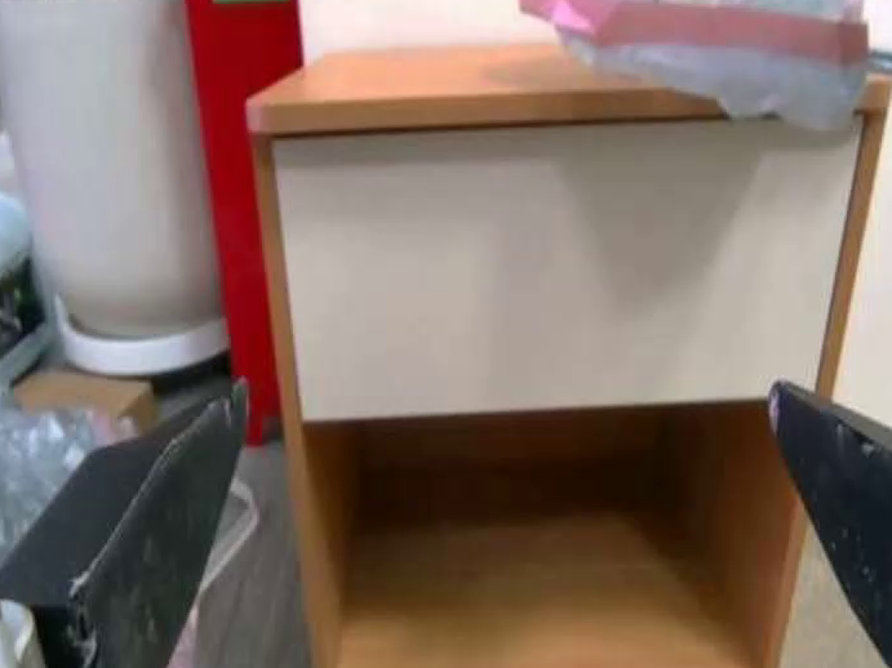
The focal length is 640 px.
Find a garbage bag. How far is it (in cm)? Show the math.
Position in the image: (706, 17)
Edges: (550, 25), (866, 25)
Size in the image = 866 - 550 = 316 px
Physical size ~ 15.2 cm
Depth = focal length * physical size / size in the image = 640 * 15.2 / 316 = 30.8 cm
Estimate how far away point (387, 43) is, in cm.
66.8
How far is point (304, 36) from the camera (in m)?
0.661
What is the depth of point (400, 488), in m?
0.765
